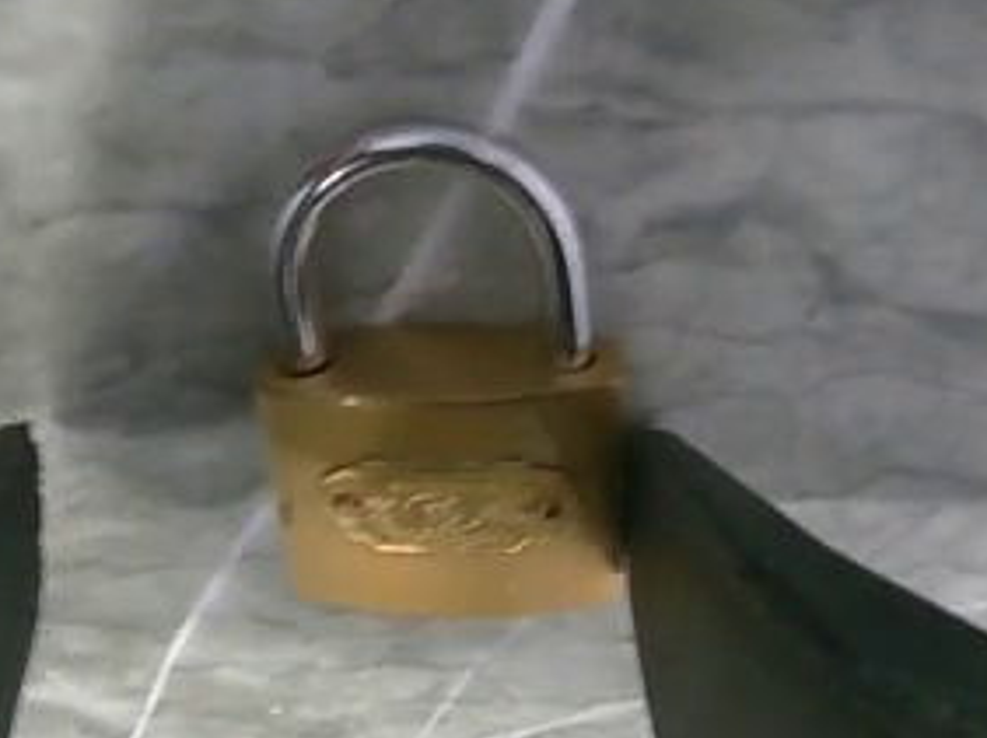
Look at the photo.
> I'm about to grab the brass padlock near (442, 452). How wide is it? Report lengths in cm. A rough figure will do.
About 4 cm.
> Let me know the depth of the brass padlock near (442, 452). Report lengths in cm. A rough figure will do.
About 14 cm.
